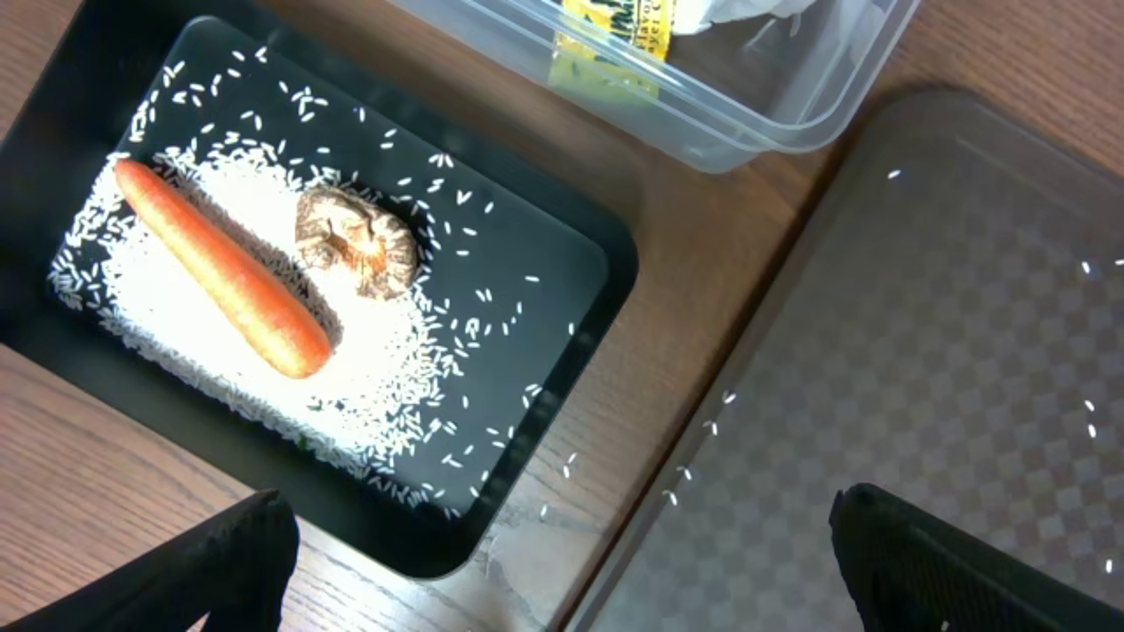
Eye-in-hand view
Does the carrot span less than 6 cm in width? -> Yes.
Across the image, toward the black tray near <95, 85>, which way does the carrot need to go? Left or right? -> Left.
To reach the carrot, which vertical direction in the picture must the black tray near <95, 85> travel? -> Down.
